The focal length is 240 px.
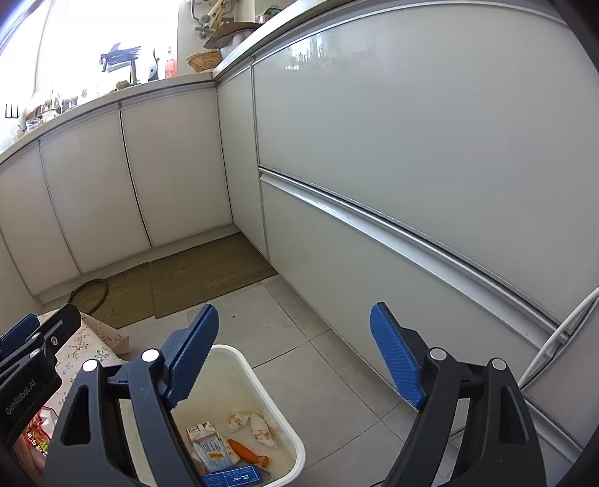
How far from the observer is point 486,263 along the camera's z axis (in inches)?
7.44

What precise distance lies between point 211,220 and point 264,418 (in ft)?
2.74

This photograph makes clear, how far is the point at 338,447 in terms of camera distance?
0.35 m

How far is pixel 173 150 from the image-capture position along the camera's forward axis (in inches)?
30.31

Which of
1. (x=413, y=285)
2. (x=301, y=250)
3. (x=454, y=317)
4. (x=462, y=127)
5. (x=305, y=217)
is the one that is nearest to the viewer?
(x=462, y=127)

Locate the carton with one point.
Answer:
(208, 444)

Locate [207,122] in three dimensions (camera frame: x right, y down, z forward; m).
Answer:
(-0.361, -0.482, 0.794)

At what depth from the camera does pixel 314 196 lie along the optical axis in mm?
437

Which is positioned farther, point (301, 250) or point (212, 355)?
point (301, 250)

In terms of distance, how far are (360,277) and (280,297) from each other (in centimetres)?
42.0

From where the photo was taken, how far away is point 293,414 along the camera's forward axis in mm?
422

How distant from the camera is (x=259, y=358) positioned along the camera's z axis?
55.8cm

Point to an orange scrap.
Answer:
(246,452)

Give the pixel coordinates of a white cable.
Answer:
(556, 334)

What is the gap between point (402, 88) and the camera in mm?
208

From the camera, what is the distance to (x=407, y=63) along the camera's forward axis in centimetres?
18.5

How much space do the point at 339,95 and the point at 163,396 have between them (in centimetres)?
37.1

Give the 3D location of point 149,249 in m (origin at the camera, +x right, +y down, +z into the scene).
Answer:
(-0.657, 0.024, 0.883)

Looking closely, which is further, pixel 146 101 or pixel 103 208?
pixel 103 208

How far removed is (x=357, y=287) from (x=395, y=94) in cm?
31.2
